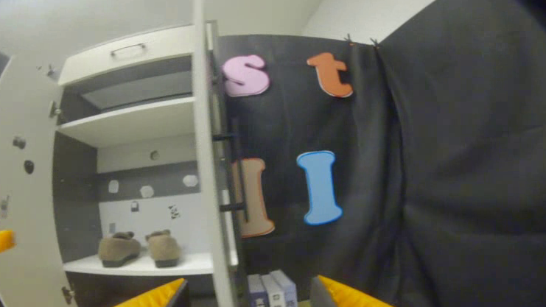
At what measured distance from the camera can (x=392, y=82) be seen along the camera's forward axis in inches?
40.22

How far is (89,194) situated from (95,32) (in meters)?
1.79

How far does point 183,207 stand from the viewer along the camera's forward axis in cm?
72.2

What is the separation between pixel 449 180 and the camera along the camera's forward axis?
2.342 ft

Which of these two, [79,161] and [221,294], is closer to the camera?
[221,294]

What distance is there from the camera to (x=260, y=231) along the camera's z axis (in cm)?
80.6

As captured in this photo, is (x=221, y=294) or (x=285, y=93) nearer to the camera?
(x=221, y=294)

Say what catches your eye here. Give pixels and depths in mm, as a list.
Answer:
- shoes [117, 249]: 426 mm

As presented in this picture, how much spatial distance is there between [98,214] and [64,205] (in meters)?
0.21

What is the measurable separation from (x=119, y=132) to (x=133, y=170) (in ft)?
0.56

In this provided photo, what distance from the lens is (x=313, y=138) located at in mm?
918

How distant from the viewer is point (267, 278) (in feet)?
1.79

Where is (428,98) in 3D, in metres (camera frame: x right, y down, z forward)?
(0.660, -0.288, 0.816)

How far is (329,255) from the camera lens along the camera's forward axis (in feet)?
2.76

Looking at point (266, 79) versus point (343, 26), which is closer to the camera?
point (266, 79)

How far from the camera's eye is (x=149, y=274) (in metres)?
0.40

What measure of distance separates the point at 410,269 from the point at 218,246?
106.6 centimetres

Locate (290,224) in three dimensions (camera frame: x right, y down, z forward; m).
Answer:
(0.070, 0.296, 0.835)
